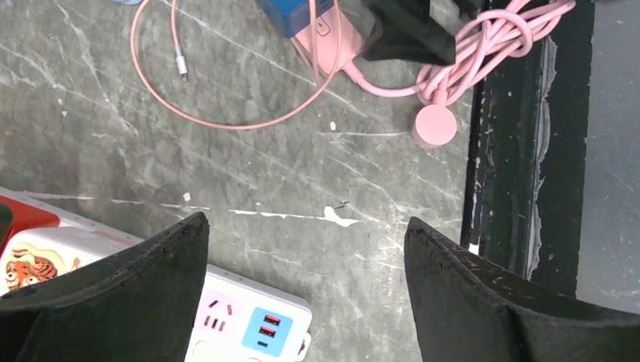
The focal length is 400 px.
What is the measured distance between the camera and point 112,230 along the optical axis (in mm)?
328

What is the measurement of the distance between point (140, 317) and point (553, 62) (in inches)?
17.11

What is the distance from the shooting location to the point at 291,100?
363 millimetres

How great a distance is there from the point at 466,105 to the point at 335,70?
134 mm

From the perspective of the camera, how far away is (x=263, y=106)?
0.36 meters

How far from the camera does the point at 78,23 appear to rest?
337 mm

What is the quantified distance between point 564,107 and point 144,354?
1.413 feet

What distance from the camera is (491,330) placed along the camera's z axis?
0.07 m

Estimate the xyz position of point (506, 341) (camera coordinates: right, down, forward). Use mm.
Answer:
(31, 27, 66)

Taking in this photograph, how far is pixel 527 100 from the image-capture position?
393 millimetres

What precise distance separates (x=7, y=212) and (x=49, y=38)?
0.17m

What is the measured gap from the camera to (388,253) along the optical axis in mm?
375

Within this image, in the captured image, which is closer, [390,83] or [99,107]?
[99,107]

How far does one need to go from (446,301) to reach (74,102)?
0.35 m

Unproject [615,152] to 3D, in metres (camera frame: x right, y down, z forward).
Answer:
(0.302, -0.029, 0.406)

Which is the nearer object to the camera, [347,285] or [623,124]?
[347,285]

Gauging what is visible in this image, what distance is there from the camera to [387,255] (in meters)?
0.38

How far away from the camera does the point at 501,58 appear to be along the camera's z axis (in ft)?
1.20

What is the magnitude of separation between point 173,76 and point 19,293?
30.1 centimetres

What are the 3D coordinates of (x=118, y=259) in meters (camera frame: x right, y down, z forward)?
(-0.050, 0.019, 0.099)

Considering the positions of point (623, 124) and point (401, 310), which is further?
point (623, 124)
